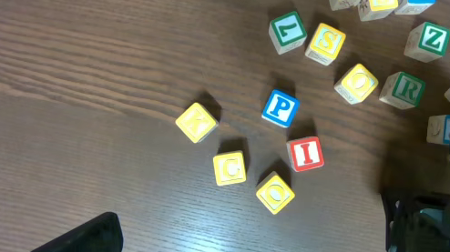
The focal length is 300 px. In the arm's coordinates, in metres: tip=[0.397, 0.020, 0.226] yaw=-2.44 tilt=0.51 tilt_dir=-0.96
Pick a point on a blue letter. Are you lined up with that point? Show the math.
Blue letter: pixel (282, 104)
Where the gripper would land: (249, 167)
Error right in the picture ≈ 0.032 m
Error up in the picture ≈ 0.066 m
Picture right, in the arm's axes = (cos(yaw), sin(yaw)) = (cos(-2.44), sin(-2.44)) = (-0.764, -0.645)
Picture up, in the arm's axes = (-sin(yaw), cos(yaw)) = (0.645, -0.764)
Move = error right × picture right + error up × picture up = 0.032 × (-0.764, -0.645) + 0.066 × (0.645, -0.764) = (0.018, -0.071) m
Target = tip + move = (0.397, 0.020) + (0.018, -0.071) = (0.415, -0.051) m
Distance to move = √(0.018² + (-0.071)²) = 0.073 m
Lined up (within 0.02 m)? 0.073 ≥ 0.02, so no
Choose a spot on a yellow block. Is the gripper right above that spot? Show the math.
Yellow block: pixel (228, 162)
Where the gripper would land: (249, 167)
Error right in the picture ≈ -0.022 m
Error up in the picture ≈ 0.007 m
Picture right, in the arm's axes = (cos(yaw), sin(yaw)) = (cos(-2.44), sin(-2.44)) = (-0.764, -0.645)
Picture up, in the arm's axes = (-sin(yaw), cos(yaw)) = (0.645, -0.764)
Move = error right × picture right + error up × picture up = -0.022 × (-0.764, -0.645) + 0.007 × (0.645, -0.764) = (0.021, 0.009) m
Target = tip + move = (0.397, 0.020) + (0.021, 0.009) = (0.418, 0.029) m
Distance to move = √(0.021² + 0.009²) = 0.023 m
Lined up (within 0.02 m)? 0.023 ≥ 0.02, so no
